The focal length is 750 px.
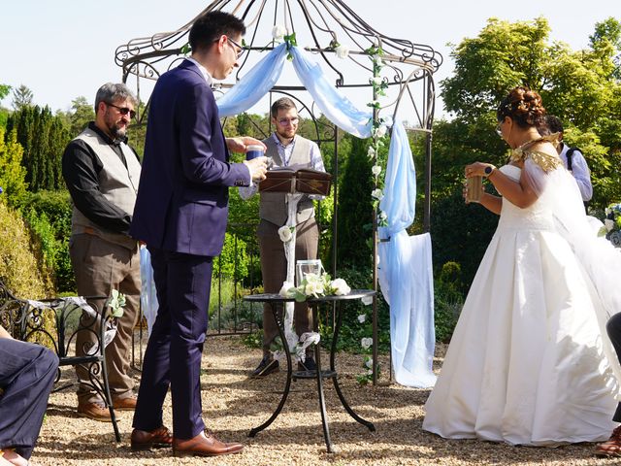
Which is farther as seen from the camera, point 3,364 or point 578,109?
point 578,109

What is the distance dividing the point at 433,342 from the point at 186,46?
2890 millimetres

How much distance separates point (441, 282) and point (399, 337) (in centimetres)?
440

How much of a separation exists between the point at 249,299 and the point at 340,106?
2.03m

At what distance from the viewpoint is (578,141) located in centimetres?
1598

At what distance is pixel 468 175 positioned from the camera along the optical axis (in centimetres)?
404

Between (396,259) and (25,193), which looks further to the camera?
(25,193)

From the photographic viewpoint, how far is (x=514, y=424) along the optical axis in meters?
3.83

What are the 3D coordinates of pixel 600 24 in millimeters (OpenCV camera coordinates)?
(8272, -5944, 21406)

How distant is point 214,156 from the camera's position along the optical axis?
3547 mm

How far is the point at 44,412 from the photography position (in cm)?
317

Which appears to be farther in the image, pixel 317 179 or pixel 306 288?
pixel 317 179

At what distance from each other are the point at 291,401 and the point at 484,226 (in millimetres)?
6357

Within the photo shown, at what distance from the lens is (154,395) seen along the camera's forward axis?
11.8ft

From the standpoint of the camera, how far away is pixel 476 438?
3.92 m

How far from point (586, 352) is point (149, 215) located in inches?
90.3

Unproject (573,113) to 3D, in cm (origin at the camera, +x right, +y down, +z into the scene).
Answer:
(606, -276, 1725)

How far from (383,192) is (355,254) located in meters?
3.42

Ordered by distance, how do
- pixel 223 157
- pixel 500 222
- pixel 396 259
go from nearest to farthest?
pixel 223 157 → pixel 500 222 → pixel 396 259

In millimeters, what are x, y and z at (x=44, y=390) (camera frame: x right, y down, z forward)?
(-1104, 654, 3107)

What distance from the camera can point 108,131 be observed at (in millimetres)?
4609

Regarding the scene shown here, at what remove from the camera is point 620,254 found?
4062mm

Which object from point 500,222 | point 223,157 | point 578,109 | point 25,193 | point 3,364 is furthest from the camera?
point 578,109
